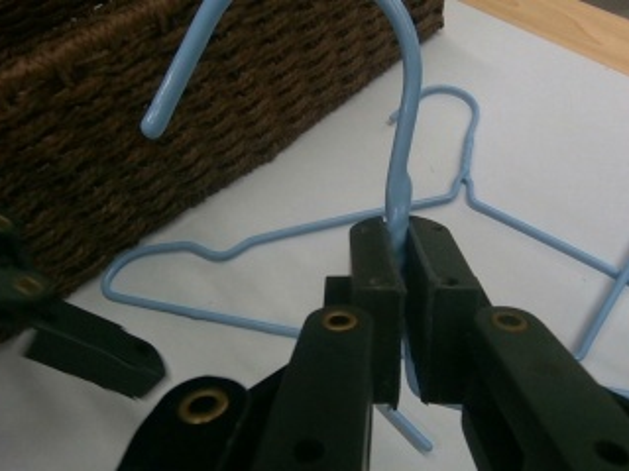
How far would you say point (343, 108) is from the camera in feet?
1.005

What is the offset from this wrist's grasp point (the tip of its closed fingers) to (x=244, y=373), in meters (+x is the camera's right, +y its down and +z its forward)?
(-0.055, 0.062, 0.110)

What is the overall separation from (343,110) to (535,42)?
163 millimetres

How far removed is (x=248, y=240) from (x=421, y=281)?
0.184 metres

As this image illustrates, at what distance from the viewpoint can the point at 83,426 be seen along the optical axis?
0.722ft

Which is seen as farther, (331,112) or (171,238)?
(331,112)

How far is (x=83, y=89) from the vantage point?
0.191m

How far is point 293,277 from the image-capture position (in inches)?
9.62

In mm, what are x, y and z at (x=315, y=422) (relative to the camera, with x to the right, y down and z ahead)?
(0, 23, 53)

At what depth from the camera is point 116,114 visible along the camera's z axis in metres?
0.208

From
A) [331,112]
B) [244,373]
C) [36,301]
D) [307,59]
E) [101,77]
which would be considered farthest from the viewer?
[331,112]

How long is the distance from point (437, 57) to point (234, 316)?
242 mm

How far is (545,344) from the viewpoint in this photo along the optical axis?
64 millimetres

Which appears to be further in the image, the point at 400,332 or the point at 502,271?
the point at 502,271

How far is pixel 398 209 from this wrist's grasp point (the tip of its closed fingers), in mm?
16

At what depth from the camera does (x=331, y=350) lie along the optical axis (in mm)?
67

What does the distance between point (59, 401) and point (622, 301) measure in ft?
0.968

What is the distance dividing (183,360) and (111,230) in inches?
3.25

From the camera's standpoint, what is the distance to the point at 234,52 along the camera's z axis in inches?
8.94

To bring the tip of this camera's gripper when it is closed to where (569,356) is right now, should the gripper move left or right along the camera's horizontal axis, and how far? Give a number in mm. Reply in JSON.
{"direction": "right", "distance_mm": 19}

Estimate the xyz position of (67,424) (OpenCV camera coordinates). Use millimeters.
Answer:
(-122, 94, 222)

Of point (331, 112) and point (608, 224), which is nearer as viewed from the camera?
point (608, 224)

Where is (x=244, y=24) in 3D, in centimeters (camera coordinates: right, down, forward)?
(-3.5, -10.7, 22.0)

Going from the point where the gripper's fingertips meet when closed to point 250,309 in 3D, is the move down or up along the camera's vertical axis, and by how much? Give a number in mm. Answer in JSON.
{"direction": "down", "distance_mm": 32}

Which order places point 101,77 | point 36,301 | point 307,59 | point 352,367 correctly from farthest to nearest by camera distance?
point 307,59 > point 101,77 > point 36,301 > point 352,367

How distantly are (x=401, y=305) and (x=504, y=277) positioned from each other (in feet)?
0.559

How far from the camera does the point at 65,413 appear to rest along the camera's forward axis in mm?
225
